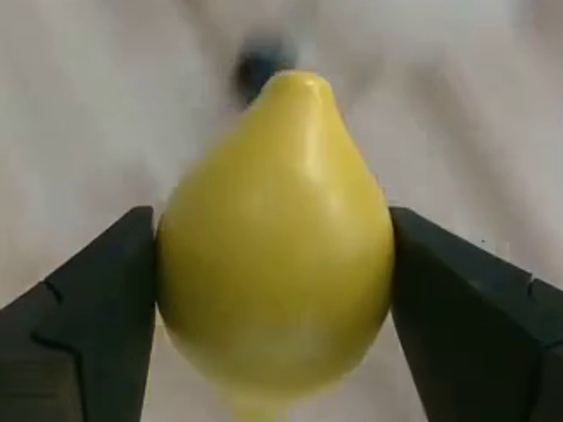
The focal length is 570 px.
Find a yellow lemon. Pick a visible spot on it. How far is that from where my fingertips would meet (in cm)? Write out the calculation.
Where the fingertips would meet: at (284, 234), depth ≈ 10.9 cm
Yellow lemon: at (273, 286), depth ≈ 8.3 cm
Ahead = object depth - fingertip depth = 8.3 - 10.9 = -2.6 cm
Right of the fingertips ≈ -0.4 cm
Down from the fingertips ≈ 0.3 cm
Straight-line distance = sqrt(ahead^2 + right^2 + down^2) = sqrt((-2.6)^2 + (-0.4)^2 + 0.3^2) = 2.6 cm
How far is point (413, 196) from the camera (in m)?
0.234
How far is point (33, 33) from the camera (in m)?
0.222
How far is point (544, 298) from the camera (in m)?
0.071
